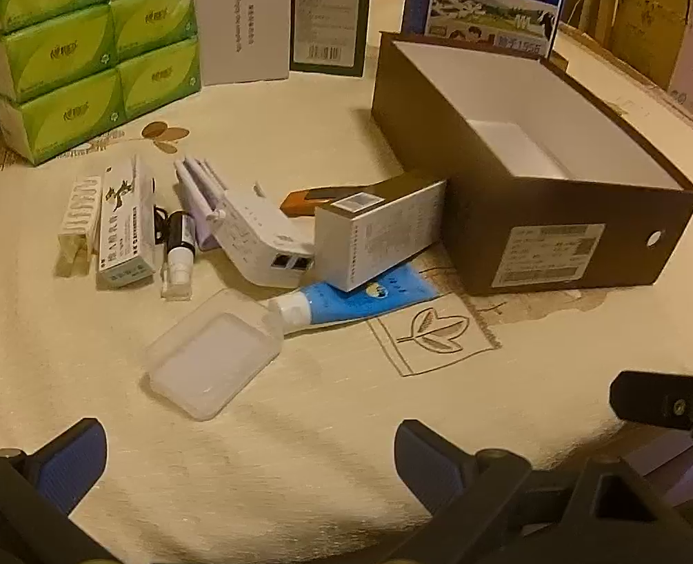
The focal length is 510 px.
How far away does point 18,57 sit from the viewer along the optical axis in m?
0.410

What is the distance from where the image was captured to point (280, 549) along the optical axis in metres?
0.268

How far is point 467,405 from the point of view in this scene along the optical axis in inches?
13.86

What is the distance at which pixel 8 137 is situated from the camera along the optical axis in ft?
1.646

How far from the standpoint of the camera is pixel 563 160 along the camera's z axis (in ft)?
2.088

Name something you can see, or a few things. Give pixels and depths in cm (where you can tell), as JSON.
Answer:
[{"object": "blue tube", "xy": [352, 301], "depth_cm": 39.1}, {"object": "white adapter", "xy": [265, 242], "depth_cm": 36.4}, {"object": "clear plastic case", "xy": [214, 361]}]

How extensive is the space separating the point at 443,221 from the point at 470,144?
0.287ft

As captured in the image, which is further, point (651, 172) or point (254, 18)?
point (254, 18)

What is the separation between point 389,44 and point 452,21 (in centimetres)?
16.6

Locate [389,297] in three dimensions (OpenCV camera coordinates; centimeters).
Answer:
(3.5, 1.2, 40.9)

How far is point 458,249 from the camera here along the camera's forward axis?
44.9 centimetres

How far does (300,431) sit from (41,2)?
482 mm

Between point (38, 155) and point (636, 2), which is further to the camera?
point (636, 2)

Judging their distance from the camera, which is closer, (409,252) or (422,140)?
(409,252)

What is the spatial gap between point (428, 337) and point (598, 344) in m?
0.165

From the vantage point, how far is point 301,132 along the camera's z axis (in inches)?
23.80

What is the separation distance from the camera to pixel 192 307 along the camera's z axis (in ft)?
1.241

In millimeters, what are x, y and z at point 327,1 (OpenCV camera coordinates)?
(-13, -411, 676)
